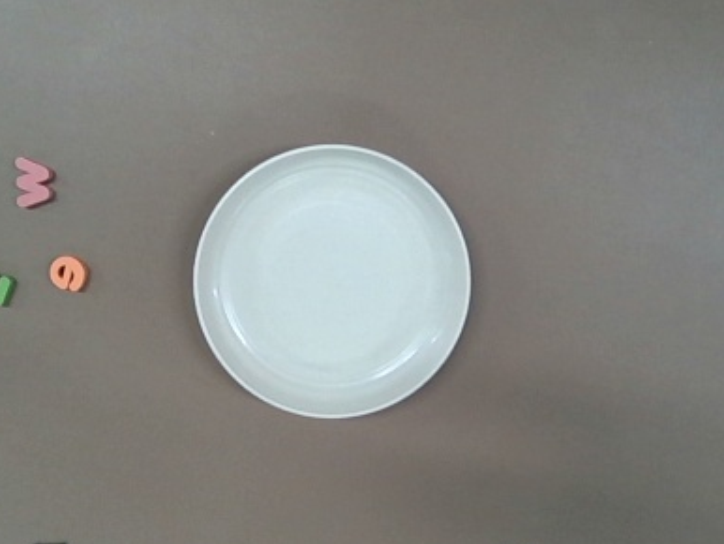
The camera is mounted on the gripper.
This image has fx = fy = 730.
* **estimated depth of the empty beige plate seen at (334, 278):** 54.0 cm.
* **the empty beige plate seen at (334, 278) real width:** 19.9 cm.
